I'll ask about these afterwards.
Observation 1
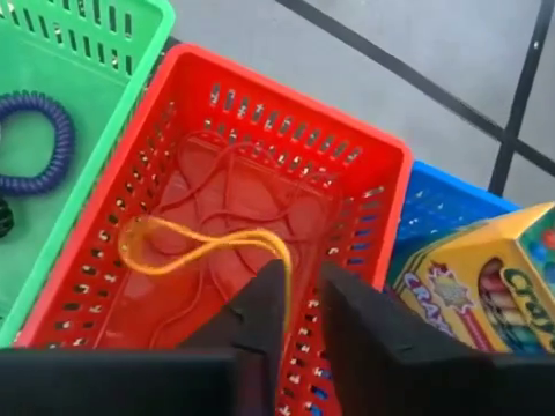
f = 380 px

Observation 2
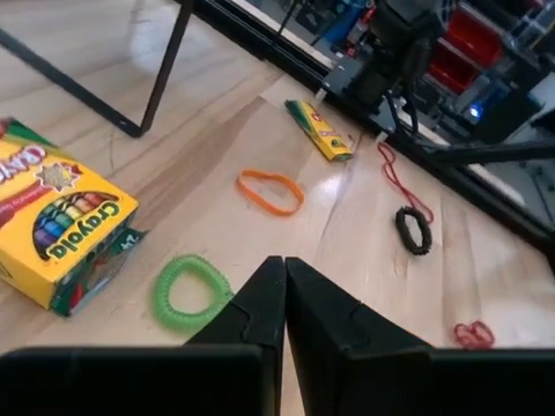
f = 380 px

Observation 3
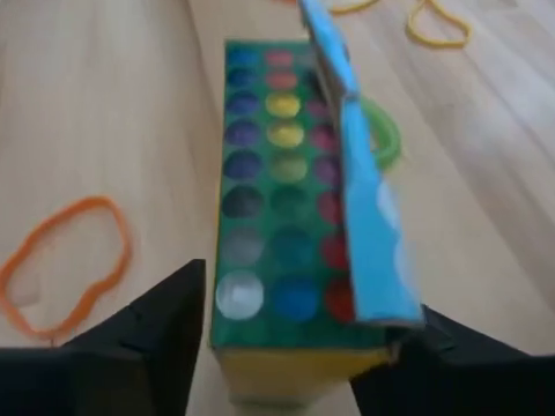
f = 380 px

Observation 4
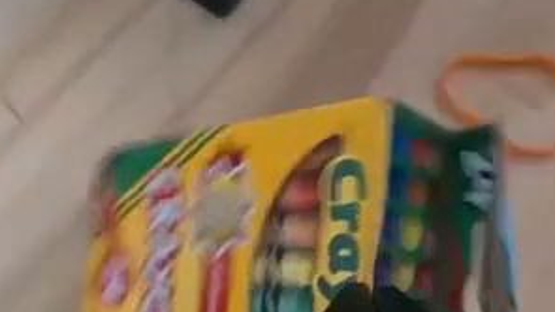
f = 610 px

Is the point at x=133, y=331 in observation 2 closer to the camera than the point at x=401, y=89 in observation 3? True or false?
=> true
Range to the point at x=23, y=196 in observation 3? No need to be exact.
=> 7 inches
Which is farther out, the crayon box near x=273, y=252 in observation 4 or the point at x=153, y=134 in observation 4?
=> the point at x=153, y=134 in observation 4
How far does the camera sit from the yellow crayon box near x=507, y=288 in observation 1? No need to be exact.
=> 5 inches
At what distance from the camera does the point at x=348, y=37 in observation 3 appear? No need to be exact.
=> 10 inches
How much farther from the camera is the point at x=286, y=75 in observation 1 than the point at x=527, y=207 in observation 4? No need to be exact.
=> 44 inches
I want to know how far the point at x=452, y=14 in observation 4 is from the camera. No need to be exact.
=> 11 inches
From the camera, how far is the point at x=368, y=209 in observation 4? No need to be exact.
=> 5 inches
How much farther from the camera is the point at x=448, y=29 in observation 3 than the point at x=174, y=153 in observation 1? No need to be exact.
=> 3 inches
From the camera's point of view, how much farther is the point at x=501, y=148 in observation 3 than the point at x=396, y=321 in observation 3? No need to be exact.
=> 6 inches
